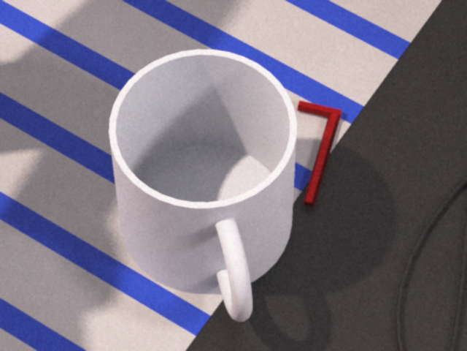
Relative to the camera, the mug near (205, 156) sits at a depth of 922 millimeters.
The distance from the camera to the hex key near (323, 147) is 923 millimeters.
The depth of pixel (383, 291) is 886 millimeters.
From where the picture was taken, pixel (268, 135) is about 889 millimeters away.
